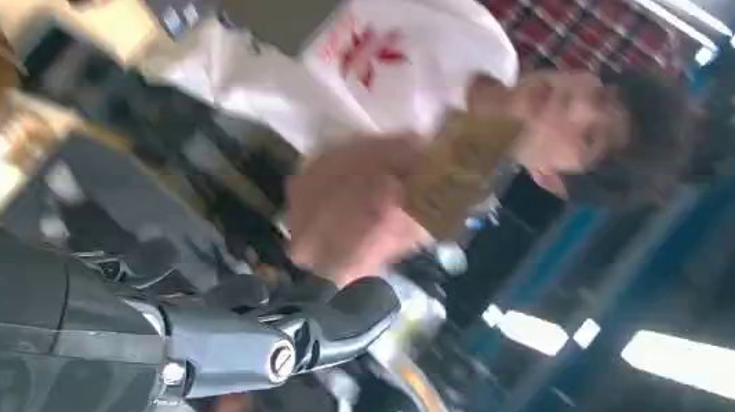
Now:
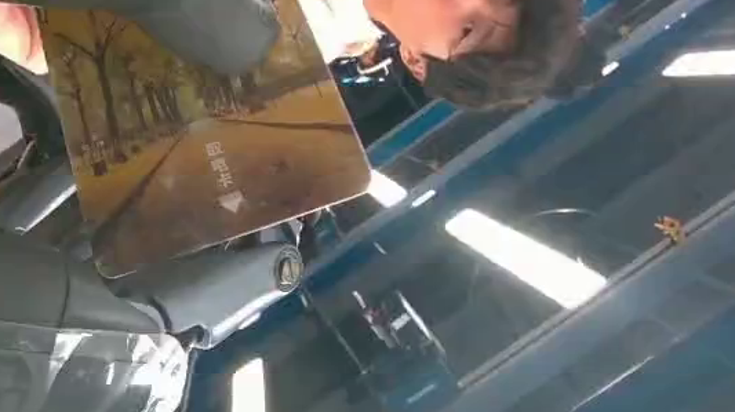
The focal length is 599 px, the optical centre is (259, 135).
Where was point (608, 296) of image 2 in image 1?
out of view
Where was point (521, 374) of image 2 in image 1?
out of view
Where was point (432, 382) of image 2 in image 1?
out of view
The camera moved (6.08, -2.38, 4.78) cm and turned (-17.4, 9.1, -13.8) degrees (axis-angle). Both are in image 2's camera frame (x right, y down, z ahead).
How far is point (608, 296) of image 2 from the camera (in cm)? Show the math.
Same point in image 1: out of view, so can't triangulate
Depth ≈ 198.6 cm
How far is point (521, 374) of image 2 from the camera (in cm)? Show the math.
Same point in image 1: out of view, so can't triangulate
Depth ≈ 201.4 cm
